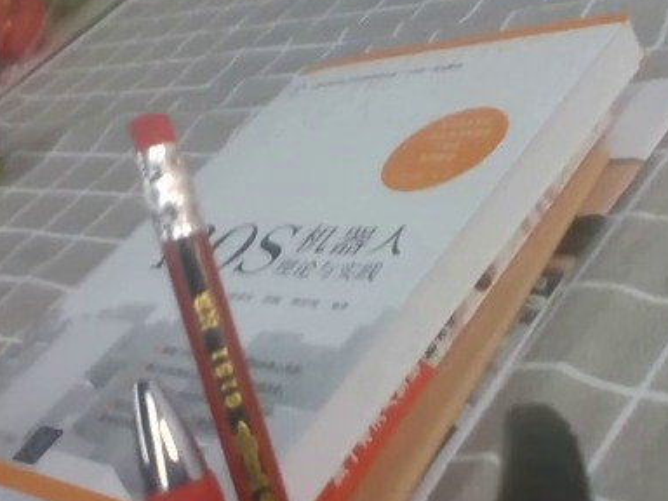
Of pixel (131, 30) and pixel (301, 220), the one in front from the camera's view is pixel (301, 220).
Measured in 3D, the distance from pixel (9, 475) to pixel (301, 220) is 5.3 inches.
The range from the camera to pixel (324, 287) is 13.7 inches.
The camera sees pixel (501, 326) at a depth of 13.6 inches.
The distance of pixel (324, 287) from pixel (18, 334) is about 9.7 inches.
In this image, the depth of pixel (9, 475) is roughly 13.6 inches.
Pixel (616, 167) lies at roughly 15.5 inches from the camera.
The distance from the camera to pixel (18, 334) comes out to 21.1 inches.
